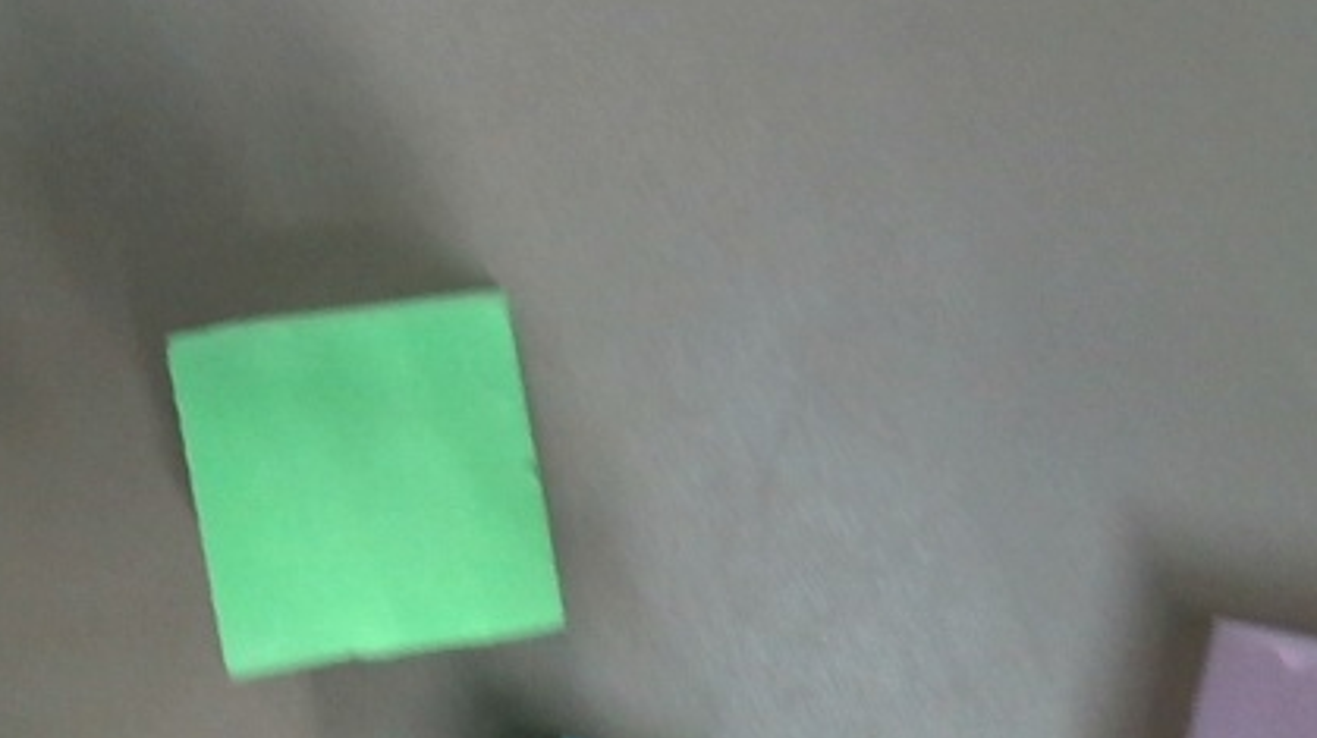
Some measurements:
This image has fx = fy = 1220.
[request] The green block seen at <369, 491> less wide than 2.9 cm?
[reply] no
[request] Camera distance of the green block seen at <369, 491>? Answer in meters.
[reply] Depth: 0.208 m.
